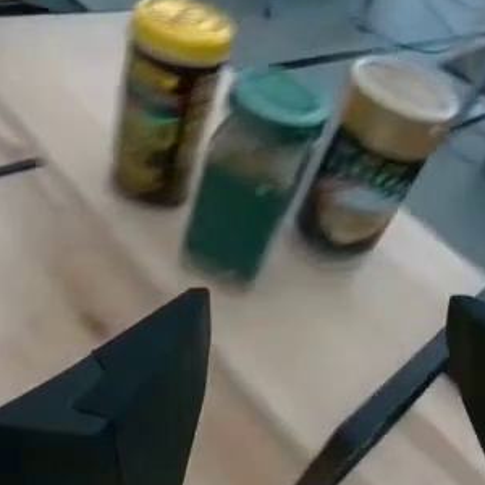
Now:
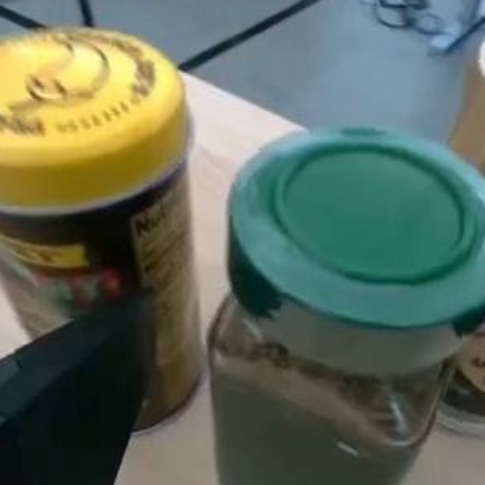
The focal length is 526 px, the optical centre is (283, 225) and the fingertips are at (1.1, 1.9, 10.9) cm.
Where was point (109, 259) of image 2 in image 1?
[182, 91]
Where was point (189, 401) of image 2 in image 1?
[181, 205]
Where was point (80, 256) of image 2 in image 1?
[174, 84]
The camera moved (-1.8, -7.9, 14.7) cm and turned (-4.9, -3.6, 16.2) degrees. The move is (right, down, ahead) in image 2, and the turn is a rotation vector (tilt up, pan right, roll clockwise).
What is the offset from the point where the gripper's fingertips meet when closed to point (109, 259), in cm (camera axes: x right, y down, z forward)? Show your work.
Same point in image 1: (182, 91)
Lens distortion: small
Without the rotation = (182, 91) rotated by (4.9, 3.6, -16.2) degrees = (174, 74)
Parallax in y = 74 - 259 = -185 px
Pixels from centre = 74 - 225 = -151 px
Depth = (focal length · move down - pixels from centre · move ahead) / parallax = (526 · (-7.9) - (-151) · 14.7) / (-185) = (-4155.4 - (-2219.7)) / (-185) = -1935.7 / (-185) = 10.5 cm
Right of the camera = (x - centre x) · depth / focal length = (109 - 283) · 10.5 / 526 = -3.5 cm
Down from the camera = (y - centre y) · depth / focal length = (259 - 225) · 10.5 / 526 = 0.7 cm
Offset = (right, down, depth) - fingertips = (-3.5, 0.7, 10.5) - (1.1, 1.9, 10.9) = (-4.6, -1.2, -0.4) cm
Between the fingers? maybe
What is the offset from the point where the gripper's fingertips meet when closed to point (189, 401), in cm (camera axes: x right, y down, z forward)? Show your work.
Same point in image 1: (181, 205)
Lens distortion: small
Without the rotation = (181, 205) rotated by (4.9, 3.6, -16.2) degrees = (206, 185)
Parallax in y = 185 - 401 = -216 px
Pixels from centre = 185 - 225 = -40 px
Depth = (focal length · move down - pixels from centre · move ahead) / parallax = (526 · (-7.9) - (-40) · 14.7) / (-216) = (-4155.4 - (-588)) / (-216) = -3567.4 / (-216) = 16.5 cm
Right of the camera = (x - centre x) · depth / focal length = (189 - 283) · 16.5 / 526 = -2.9 cm
Down from the camera = (y - centre y) · depth / focal length = (401 - 225) · 16.5 / 526 = 5.5 cm
Offset = (right, down, depth) - fingertips = (-2.9, 5.5, 16.5) - (1.1, 1.9, 10.9) = (-4.0, 3.6, 5.6) cm
Between the fingers? no
